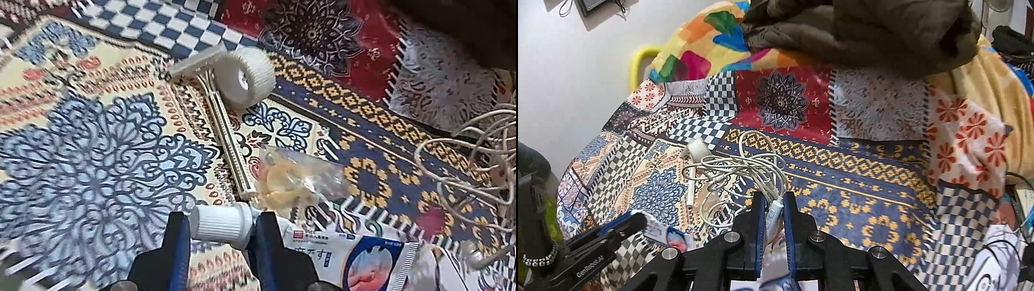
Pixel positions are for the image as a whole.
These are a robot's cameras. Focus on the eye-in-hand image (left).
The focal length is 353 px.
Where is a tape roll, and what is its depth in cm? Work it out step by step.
Location: (245, 77)
Opposite edges: (219, 90), (271, 63)
Apparent span = sqrt((271 - 219)^2 + (90 - 63)^2) = 59 px
Real span ≈ 3.8 cm
Depth = focal length * real span / apparent span = 353 * 3.8 / 59 = 22.7 cm
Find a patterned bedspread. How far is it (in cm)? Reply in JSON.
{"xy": [85, 160], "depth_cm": 18.6}
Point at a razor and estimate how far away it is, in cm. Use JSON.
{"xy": [224, 120], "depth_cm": 22.1}
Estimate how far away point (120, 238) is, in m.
0.166
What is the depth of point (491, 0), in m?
0.275
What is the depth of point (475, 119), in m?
0.346
